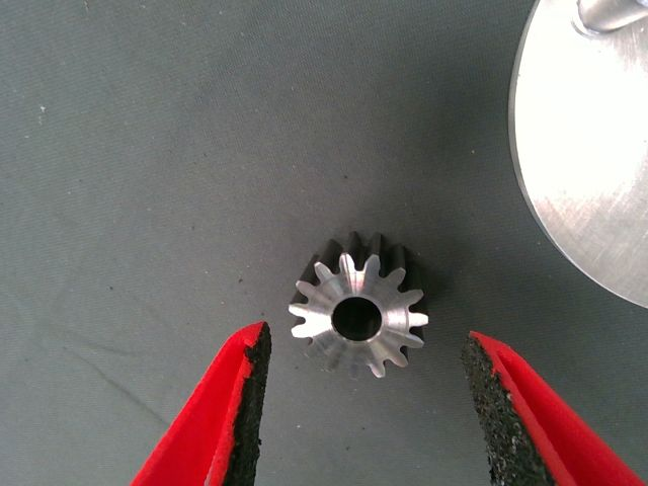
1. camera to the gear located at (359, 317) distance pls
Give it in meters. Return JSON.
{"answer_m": 0.121}
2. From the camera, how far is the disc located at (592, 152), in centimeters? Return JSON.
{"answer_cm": 11.4}
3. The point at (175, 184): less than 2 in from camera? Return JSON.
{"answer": false}
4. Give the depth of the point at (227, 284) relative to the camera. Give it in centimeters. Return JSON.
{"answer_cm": 14.7}
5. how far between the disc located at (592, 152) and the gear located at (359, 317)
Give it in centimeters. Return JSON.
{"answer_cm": 8.4}
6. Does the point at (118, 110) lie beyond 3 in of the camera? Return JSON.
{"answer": true}
